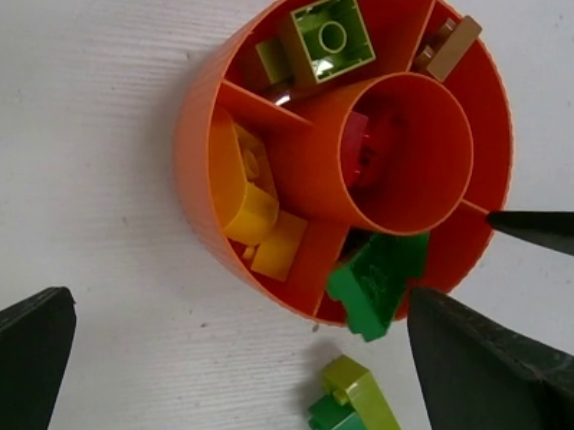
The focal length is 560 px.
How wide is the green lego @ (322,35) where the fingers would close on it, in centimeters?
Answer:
4cm
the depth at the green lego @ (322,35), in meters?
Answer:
0.24m
